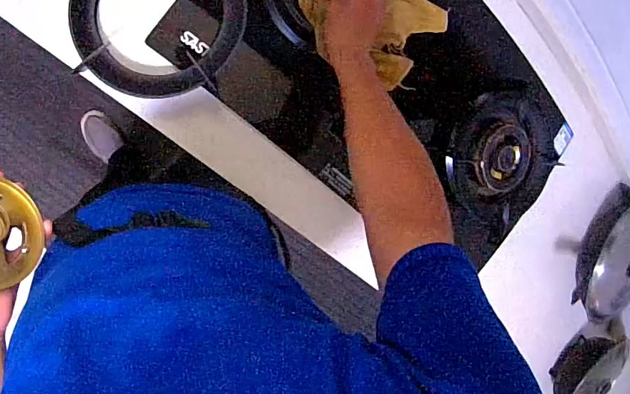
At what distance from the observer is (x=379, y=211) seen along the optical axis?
443 millimetres

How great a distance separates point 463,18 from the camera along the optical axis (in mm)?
695

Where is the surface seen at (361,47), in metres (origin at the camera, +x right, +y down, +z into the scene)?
(0.065, -0.187, 0.537)

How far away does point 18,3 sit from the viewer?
18.82 inches

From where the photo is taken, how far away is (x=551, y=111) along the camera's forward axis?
0.789 meters

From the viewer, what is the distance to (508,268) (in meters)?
0.946

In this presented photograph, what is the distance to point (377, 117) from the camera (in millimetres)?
489

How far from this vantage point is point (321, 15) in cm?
57.8

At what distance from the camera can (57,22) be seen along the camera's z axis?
506 mm

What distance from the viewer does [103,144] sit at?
4.144ft
